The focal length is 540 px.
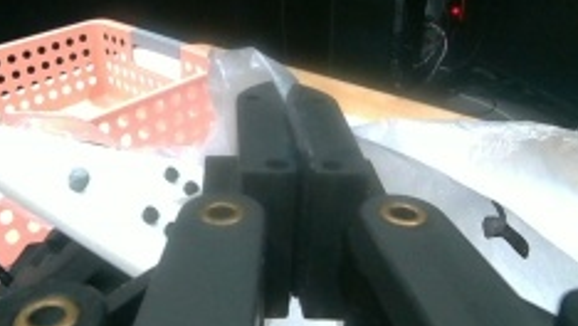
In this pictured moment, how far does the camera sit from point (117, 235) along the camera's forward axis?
12.9cm

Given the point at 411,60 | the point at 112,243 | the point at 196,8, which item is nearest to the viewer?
the point at 112,243

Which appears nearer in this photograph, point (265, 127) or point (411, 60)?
point (265, 127)

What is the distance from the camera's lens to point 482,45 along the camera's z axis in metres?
1.988

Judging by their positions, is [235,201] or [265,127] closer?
[235,201]

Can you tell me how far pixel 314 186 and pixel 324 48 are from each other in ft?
4.802

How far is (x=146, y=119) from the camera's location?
37.0 cm

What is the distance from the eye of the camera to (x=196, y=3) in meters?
1.469

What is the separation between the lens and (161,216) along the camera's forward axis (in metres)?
0.141

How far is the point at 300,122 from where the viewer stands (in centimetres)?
9.9

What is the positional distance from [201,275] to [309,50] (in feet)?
4.977

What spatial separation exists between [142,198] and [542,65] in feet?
6.263

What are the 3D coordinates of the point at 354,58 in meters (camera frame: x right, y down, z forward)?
(0.193, -0.316, 1.609)

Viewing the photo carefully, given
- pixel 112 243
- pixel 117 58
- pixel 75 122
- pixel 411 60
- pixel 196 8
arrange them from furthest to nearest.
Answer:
pixel 411 60
pixel 196 8
pixel 117 58
pixel 75 122
pixel 112 243

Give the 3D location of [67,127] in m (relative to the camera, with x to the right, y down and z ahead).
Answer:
(-0.138, -0.022, 0.324)

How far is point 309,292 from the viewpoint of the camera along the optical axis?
88 mm

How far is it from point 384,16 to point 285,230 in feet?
5.482

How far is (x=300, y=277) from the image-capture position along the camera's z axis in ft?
0.291

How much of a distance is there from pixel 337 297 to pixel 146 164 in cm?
8.0

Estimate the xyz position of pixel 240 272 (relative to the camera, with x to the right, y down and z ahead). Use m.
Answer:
(-0.006, 0.012, 0.063)

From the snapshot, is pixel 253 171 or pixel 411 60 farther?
pixel 411 60

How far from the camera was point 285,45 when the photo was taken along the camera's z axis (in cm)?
157.7

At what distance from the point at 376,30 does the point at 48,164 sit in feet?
5.314
